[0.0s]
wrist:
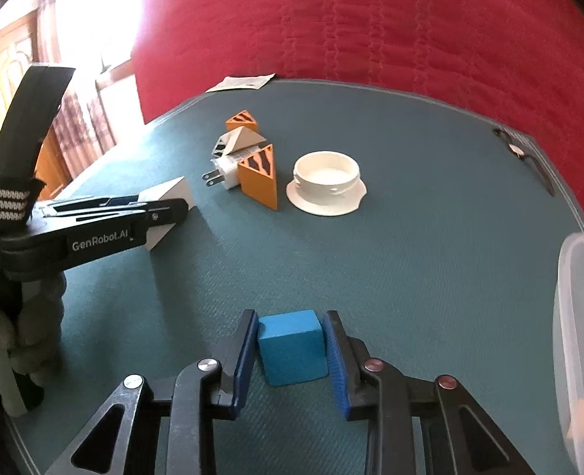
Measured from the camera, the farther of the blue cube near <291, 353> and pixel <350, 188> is pixel <350, 188>.
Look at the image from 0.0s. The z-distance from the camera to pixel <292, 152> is 26 centimeters.
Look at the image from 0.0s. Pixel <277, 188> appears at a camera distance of 21 centimeters.
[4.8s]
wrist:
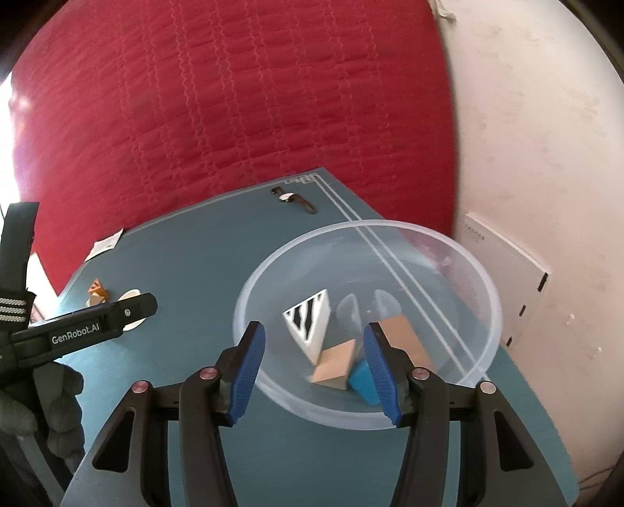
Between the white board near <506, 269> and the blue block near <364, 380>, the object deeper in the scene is the white board.
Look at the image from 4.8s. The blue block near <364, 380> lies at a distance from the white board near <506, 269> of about 75 centimeters.
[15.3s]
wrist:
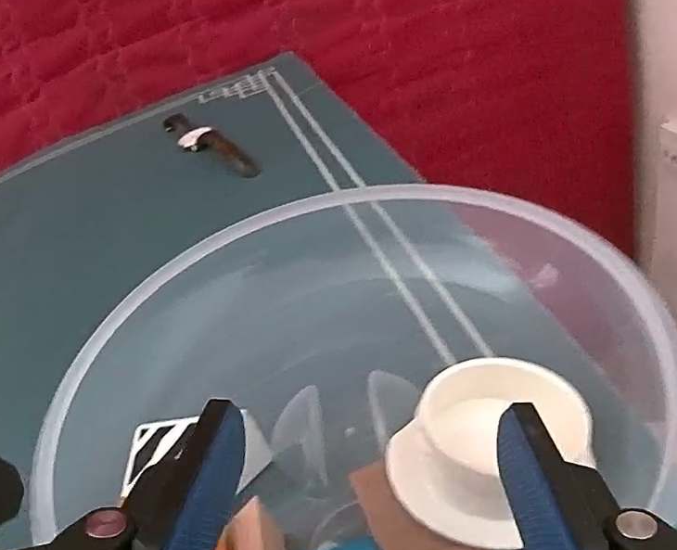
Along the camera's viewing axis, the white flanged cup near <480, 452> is 15 centimeters out.
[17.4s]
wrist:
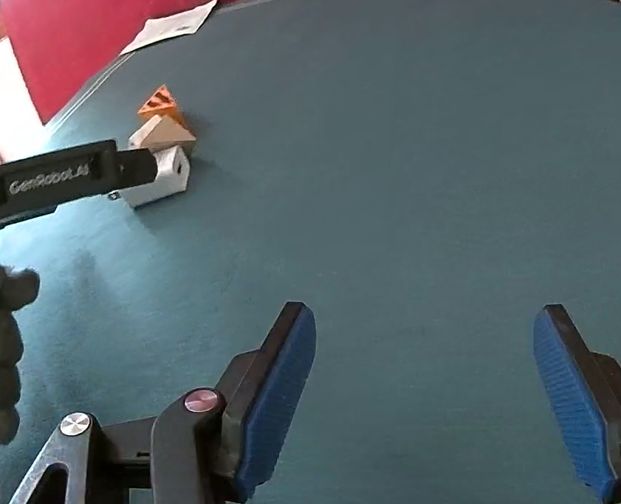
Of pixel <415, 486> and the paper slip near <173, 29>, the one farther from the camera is the paper slip near <173, 29>.
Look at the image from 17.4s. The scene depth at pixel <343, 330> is 18 centimeters.
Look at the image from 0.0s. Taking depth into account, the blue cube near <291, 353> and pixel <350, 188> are 12 centimeters apart.
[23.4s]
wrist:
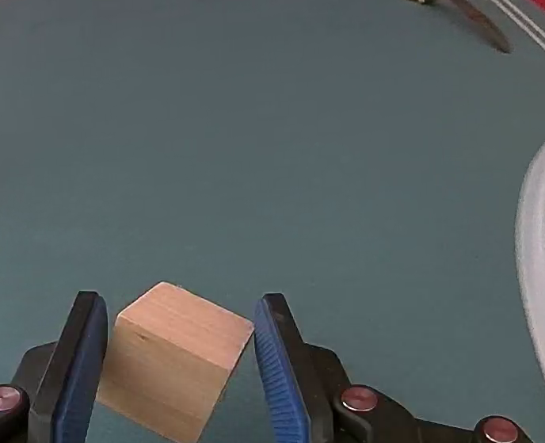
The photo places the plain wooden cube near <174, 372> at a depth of 11 centimeters.
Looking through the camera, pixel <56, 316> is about 19 centimeters away.
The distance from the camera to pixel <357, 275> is 20 centimeters.
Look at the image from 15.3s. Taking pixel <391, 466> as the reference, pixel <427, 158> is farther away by 56 centimeters.
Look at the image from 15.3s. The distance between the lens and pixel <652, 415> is 15 centimeters.
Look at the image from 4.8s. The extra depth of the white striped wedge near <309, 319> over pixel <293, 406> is 6 centimeters.
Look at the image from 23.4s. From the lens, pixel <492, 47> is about 33 centimeters away.
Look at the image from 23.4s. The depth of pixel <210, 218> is 23 centimeters.
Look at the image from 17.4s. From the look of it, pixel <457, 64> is 29 centimeters from the camera.
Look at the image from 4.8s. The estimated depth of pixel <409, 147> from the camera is 64 centimeters.
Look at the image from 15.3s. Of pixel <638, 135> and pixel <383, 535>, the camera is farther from pixel <638, 135>.
